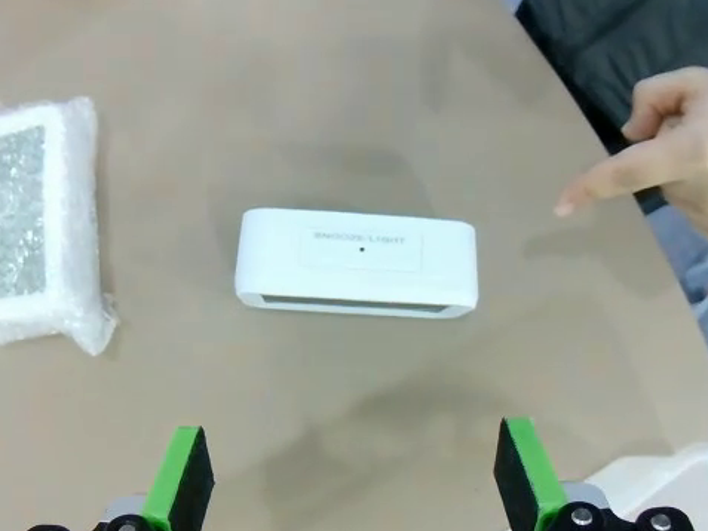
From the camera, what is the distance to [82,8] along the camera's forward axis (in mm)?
378

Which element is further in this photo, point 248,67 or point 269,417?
point 248,67

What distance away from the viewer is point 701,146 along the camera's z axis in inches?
7.78

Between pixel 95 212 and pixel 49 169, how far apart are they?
4.7 centimetres

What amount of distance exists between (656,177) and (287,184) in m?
0.23

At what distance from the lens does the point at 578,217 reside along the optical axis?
1.243ft

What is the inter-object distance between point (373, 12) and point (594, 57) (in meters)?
0.21

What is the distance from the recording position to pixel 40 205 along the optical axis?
0.29 meters

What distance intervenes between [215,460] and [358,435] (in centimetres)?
9.5

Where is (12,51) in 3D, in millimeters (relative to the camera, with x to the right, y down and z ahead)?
(-286, -183, 367)

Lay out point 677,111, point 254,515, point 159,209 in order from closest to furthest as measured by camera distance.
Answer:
point 677,111, point 254,515, point 159,209

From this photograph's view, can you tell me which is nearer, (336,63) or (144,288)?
(144,288)

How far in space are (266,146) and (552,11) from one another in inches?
12.30

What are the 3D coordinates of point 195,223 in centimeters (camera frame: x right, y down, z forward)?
(-10.7, -2.9, 35.6)

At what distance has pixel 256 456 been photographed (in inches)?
13.14

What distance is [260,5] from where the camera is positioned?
1.273ft

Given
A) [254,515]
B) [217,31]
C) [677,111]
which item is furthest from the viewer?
[217,31]

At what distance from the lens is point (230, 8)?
38.6cm

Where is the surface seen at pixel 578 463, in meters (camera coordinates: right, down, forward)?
(0.161, 0.141, 0.348)

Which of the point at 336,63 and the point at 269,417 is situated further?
the point at 336,63

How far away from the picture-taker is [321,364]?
347 mm

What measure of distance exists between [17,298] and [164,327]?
0.328ft

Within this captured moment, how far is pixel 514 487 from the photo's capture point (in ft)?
0.38
